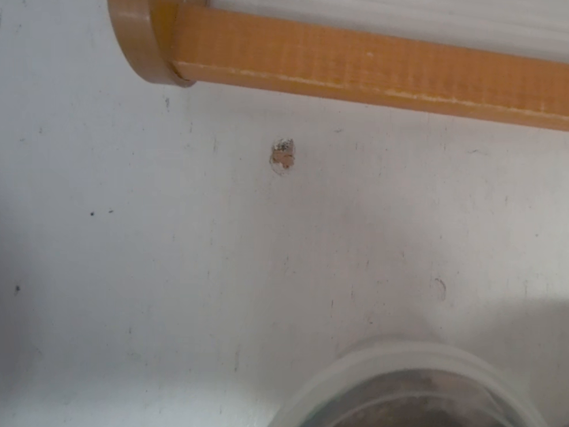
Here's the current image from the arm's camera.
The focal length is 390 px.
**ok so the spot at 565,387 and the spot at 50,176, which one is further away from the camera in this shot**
The spot at 50,176

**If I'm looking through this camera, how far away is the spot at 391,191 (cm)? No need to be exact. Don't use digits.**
Fourteen centimetres

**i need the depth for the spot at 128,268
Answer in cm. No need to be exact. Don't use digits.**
Sixteen centimetres

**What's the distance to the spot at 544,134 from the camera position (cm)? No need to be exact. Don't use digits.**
Thirteen centimetres

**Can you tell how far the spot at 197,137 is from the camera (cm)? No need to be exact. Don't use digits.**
Sixteen centimetres

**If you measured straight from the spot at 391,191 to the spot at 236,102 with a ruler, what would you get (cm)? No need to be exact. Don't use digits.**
Seven centimetres

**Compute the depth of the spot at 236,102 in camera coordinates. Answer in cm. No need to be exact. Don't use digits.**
Sixteen centimetres

